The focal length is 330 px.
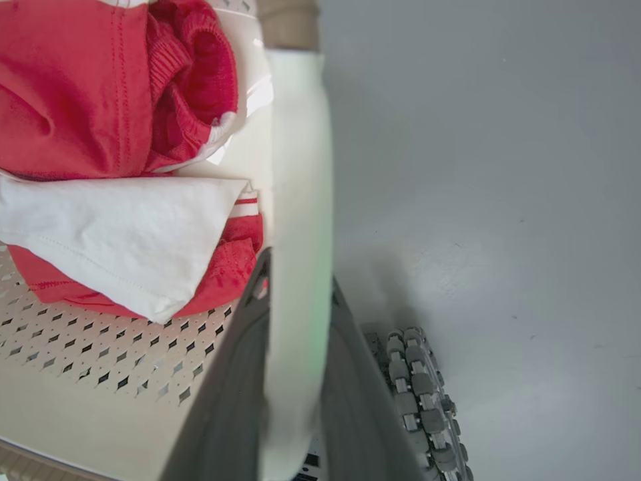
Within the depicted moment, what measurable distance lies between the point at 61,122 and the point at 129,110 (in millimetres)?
37

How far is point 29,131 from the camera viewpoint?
0.16 m

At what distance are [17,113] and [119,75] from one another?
6.3 cm

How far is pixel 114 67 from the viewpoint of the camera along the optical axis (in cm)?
16.6

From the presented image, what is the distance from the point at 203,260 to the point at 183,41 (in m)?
0.13

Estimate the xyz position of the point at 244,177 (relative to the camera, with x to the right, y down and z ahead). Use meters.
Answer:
(-0.054, -0.045, 0.228)

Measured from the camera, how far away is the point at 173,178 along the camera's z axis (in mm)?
204

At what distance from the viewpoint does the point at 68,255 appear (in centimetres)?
18.2

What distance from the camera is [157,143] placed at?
205 mm

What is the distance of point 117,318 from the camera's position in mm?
209

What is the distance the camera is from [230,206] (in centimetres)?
21.4

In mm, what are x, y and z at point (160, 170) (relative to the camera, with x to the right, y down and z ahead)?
(-109, -48, 214)

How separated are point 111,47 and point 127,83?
0.063 feet

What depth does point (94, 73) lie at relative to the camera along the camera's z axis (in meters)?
0.17

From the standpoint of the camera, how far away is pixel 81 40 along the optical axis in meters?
0.16

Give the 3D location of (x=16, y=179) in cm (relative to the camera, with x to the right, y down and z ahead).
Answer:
(-17.9, -3.6, 17.3)

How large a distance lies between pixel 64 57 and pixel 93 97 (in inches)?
1.01

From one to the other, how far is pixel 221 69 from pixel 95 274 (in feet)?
0.49

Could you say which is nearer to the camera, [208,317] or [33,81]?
[33,81]
